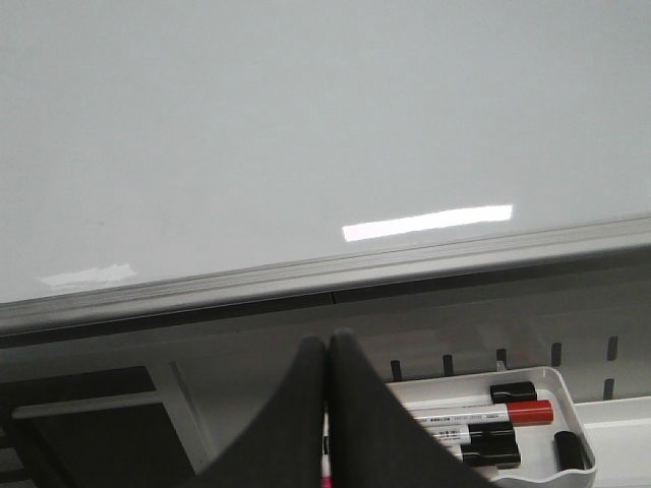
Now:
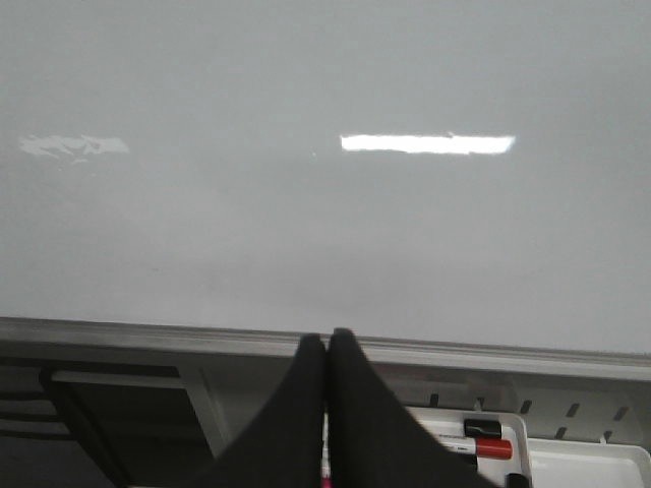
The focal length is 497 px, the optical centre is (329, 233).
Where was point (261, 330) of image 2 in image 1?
[224, 272]
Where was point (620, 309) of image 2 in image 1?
[622, 166]
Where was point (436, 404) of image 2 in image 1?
[452, 369]
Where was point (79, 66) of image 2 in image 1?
[17, 30]
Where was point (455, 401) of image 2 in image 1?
[472, 362]
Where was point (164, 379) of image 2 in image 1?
[135, 392]
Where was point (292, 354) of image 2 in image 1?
[261, 292]
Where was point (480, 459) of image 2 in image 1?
[517, 427]
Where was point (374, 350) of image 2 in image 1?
[354, 270]
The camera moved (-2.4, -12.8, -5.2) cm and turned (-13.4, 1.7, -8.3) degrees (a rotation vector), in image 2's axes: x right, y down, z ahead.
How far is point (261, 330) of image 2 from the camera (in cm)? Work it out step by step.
Match in image 1: (224, 272)
Lens distortion: small
Corrected for the turn = (224, 272) rotated by (13.4, -1.7, 8.3) degrees = (211, 138)
Disparity in y = 138 - 330 = -192 px
Pixels from centre = 138 - 233 = -95 px
Depth = (focal length * move down - pixels from centre * move ahead) / disparity = (497 * (-12.8) - (-95) * (-5.2)) / (-192) = (-6361.6 - 494) / (-192) = -6855.6 / (-192) = 35.7 cm
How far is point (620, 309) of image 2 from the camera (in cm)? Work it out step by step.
Match in image 1: (622, 166)
Lens distortion: small
Corrected for the turn = (622, 166) rotated by (13.4, -1.7, 8.3) degrees = (632, 89)
Disparity in y = 89 - 309 = -220 px
Pixels from centre = 89 - 233 = -144 px
Depth = (focal length * move down - pixels from centre * move ahead) / disparity = (497 * (-12.8) - (-144) * (-5.2)) / (-220) = (-6361.6 - 748.8) / (-220) = -7110.4 / (-220) = 32.3 cm
